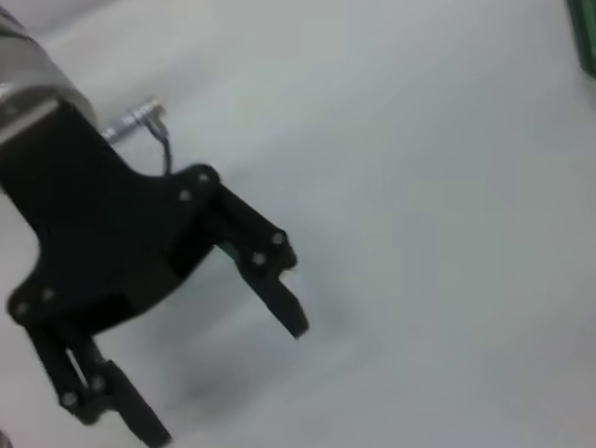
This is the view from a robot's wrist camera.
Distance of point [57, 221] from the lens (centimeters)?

About 32 cm.

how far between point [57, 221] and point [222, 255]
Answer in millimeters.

Looks like 145 mm.

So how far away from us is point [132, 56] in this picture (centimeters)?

That's 67 cm.

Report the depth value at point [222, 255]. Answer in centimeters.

46 cm from the camera.

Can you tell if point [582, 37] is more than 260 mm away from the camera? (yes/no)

Yes.

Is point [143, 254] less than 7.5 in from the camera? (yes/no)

No.

